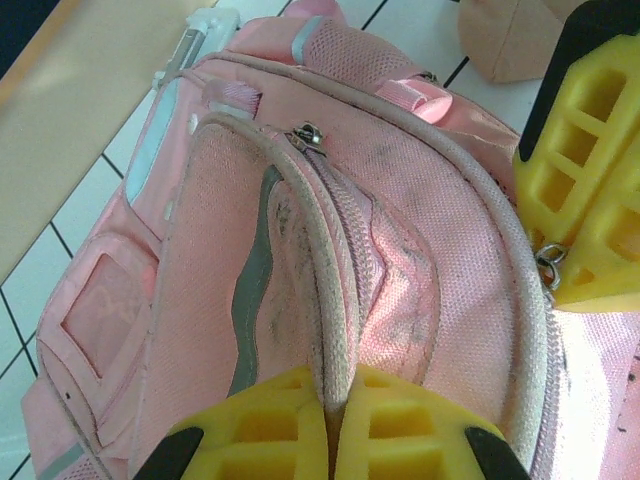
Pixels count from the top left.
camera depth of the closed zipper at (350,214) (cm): 9.1
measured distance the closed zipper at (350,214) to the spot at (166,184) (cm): 23.0
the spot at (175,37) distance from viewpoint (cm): 43.3
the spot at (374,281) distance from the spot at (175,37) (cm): 44.9
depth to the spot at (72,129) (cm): 41.8
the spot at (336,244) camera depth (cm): 8.2
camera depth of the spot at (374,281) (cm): 9.1
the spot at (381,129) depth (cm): 11.8
